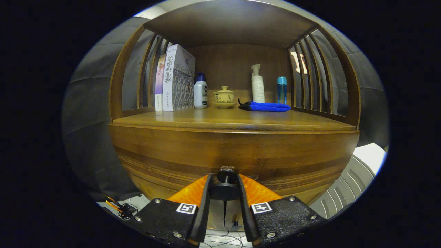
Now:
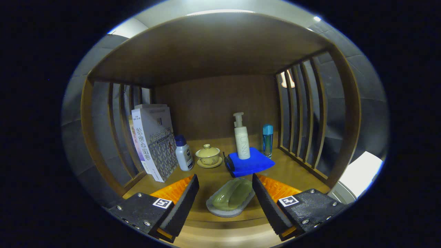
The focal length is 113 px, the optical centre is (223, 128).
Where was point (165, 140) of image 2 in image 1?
[186, 77]
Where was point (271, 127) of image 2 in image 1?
[284, 79]
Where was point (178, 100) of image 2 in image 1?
[204, 57]
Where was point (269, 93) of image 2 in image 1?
[282, 61]
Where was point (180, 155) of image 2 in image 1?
[197, 88]
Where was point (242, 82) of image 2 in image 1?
[260, 50]
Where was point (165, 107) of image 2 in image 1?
[192, 56]
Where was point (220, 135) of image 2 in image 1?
[237, 87]
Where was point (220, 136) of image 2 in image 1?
[237, 88]
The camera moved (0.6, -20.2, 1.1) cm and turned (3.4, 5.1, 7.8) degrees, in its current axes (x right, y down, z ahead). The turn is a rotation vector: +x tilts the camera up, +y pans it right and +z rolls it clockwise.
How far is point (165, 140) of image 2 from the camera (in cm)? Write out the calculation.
Same point in image 1: (186, 77)
Lens distortion: too large to triangulate
Depth by eye ≈ 32.4 cm
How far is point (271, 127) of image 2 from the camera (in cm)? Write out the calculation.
Same point in image 1: (284, 79)
Lens distortion: too large to triangulate
Depth by eye ≈ 34.2 cm
